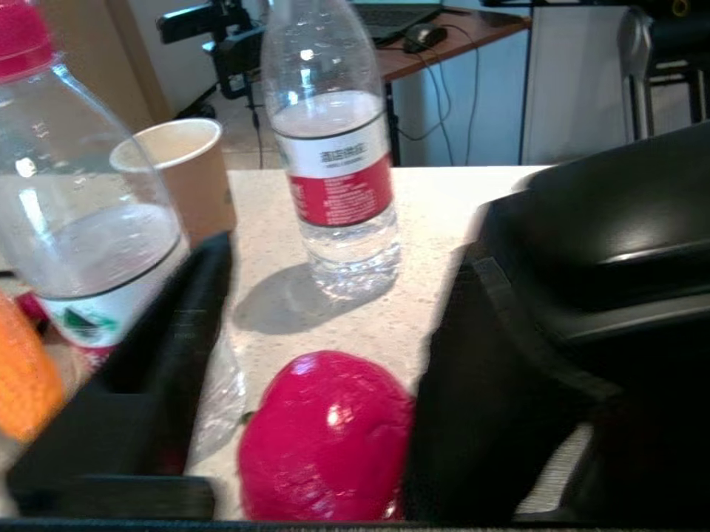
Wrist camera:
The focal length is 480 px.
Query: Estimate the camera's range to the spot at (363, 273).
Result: Relative to the camera, the spot at (363, 273) sits at a depth of 0.317 m.
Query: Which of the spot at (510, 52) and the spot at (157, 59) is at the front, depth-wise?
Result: Comparing how far the spot at (510, 52) and the spot at (157, 59) are from the camera, the nearer is the spot at (510, 52).
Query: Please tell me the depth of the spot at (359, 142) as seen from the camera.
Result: From the viewpoint of this photo, the spot at (359, 142) is 0.265 m away.
